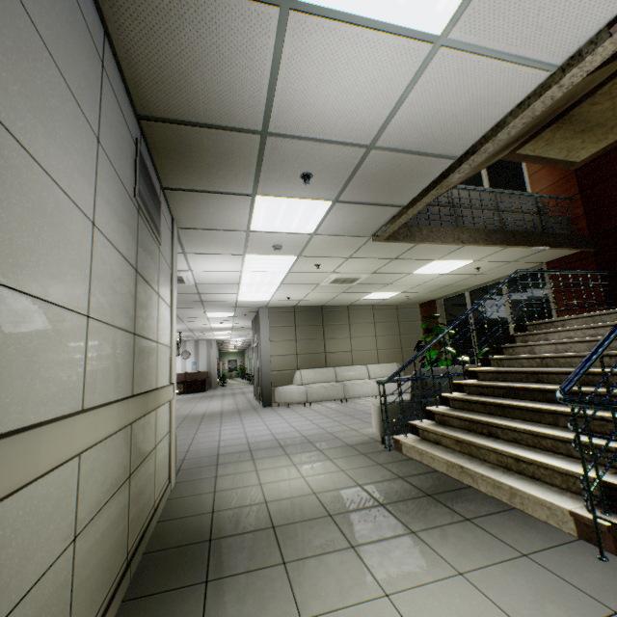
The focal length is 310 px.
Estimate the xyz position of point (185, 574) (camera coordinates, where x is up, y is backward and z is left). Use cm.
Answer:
(-176, -205, 82)

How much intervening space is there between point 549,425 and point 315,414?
18.2 ft

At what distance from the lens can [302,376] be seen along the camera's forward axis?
10172 mm

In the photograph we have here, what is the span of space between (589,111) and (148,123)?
261 inches

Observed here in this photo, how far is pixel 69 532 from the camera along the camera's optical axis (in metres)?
1.30

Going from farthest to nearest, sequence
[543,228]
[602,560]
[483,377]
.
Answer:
1. [543,228]
2. [483,377]
3. [602,560]

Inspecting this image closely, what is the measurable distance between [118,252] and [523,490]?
11.7ft

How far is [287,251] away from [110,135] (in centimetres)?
370

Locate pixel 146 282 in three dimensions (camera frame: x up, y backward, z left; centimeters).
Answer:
(22, -265, 139)

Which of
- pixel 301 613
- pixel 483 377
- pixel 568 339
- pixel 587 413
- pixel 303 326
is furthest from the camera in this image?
pixel 303 326

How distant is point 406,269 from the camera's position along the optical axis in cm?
712

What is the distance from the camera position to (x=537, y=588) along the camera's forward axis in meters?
1.73

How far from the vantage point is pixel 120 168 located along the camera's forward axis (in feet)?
6.72

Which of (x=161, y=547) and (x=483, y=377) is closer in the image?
(x=161, y=547)

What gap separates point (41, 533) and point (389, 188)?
12.8ft

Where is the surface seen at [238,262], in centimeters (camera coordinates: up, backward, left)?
(88, -590, 134)

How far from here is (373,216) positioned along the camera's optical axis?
4.35 m

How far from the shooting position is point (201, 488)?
11.5ft

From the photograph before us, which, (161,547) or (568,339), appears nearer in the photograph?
(161,547)

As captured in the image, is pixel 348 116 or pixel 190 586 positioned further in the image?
pixel 348 116

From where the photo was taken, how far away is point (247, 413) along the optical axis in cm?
894

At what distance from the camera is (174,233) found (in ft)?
13.4

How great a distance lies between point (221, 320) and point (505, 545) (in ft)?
39.3
